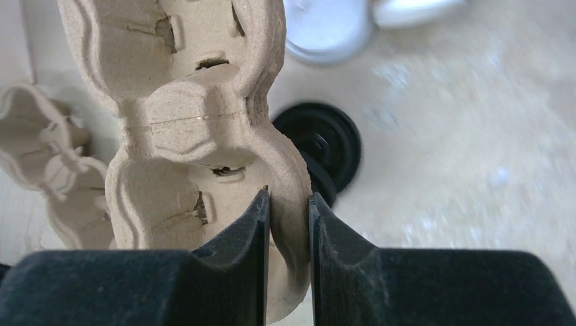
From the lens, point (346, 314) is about 58 millimetres away.
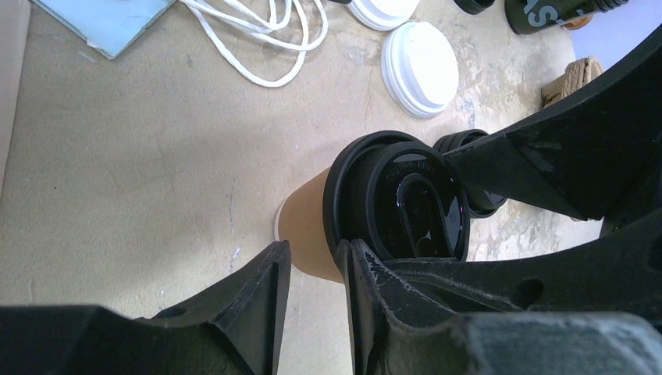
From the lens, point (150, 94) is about 199 millimetres away.
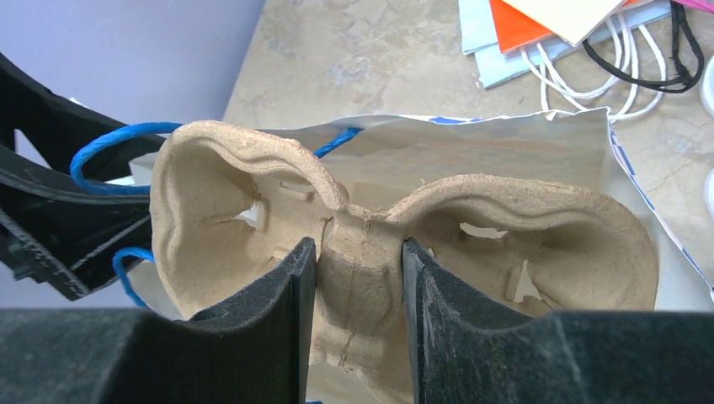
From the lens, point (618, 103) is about 340 millimetres away.
